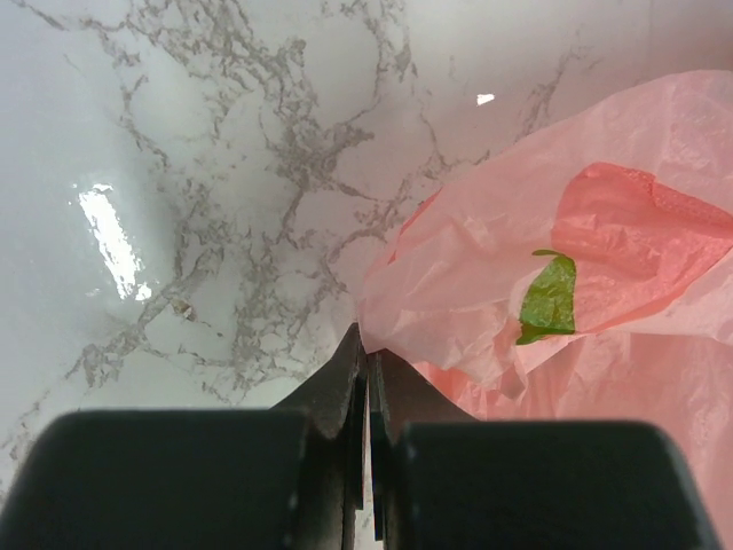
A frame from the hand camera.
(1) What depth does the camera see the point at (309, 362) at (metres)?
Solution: 0.166 m.
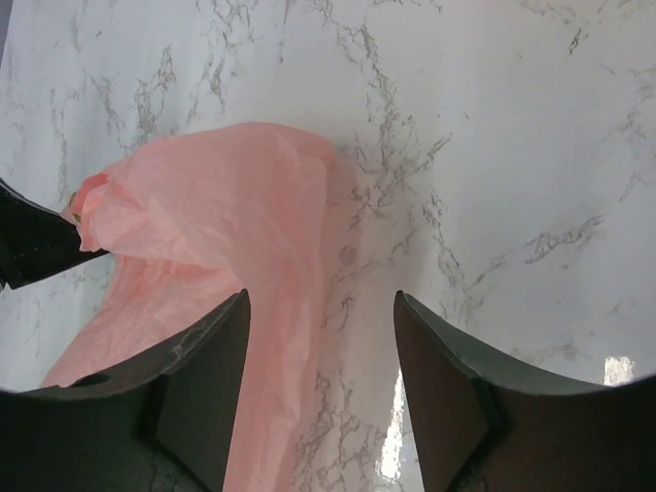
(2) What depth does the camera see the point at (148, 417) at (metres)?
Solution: 0.065 m.
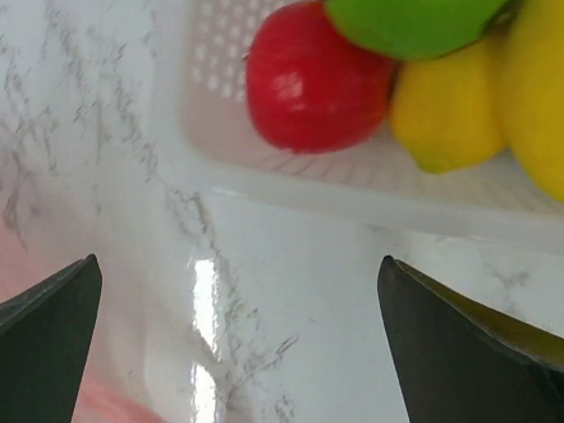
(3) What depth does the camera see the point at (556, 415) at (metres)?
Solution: 0.069 m.
